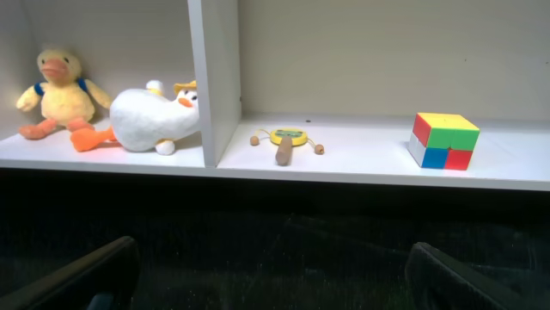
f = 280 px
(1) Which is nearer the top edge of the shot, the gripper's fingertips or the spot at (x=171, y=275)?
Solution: The gripper's fingertips
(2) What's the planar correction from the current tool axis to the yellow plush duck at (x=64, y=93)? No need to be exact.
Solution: Left by 30 cm; down by 3 cm
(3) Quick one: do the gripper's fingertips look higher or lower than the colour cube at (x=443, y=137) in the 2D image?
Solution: Lower
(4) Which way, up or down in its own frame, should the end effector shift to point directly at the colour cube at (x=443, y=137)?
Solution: Down
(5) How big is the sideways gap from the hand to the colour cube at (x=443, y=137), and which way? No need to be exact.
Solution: Right by 18 cm
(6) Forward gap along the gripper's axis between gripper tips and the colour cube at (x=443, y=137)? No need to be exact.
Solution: 20 cm
